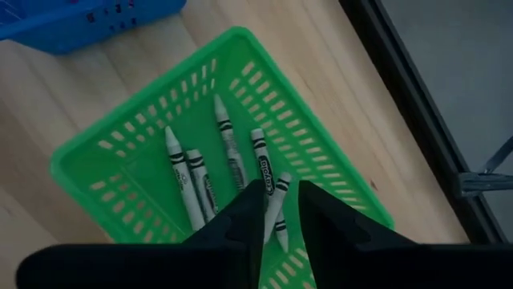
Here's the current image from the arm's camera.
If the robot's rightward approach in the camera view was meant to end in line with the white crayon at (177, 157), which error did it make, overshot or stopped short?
Overshot.
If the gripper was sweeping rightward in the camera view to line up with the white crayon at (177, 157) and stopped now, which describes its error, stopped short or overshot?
Overshot.
